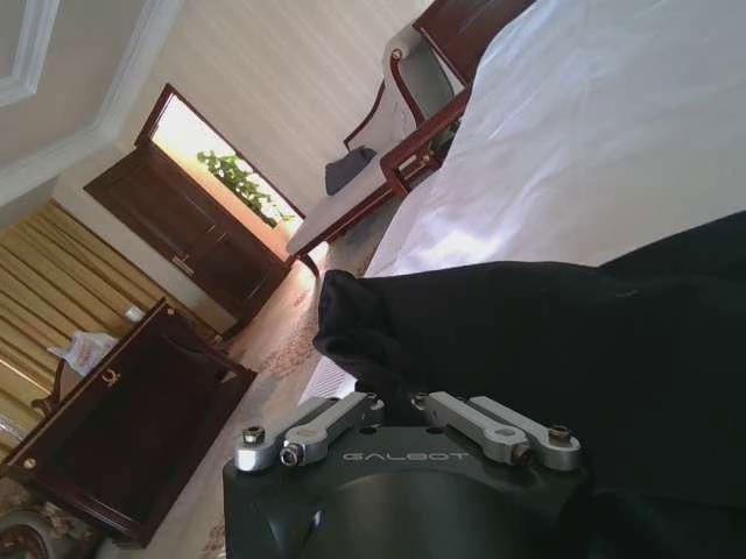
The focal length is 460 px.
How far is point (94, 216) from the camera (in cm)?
424.8
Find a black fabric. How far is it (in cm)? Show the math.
Location: (343, 169)
Endpoints: (325, 183), (368, 148)
Span in the image = sqrt((368 - 325)**2 + (183 - 148)**2) = 55 px
Actual span ~ 44.8 cm
Depth = focal length * actual span / span in the image = 460 * 44.8 / 55 = 374.7 cm
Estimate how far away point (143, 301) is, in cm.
449.9
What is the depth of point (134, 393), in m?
2.68
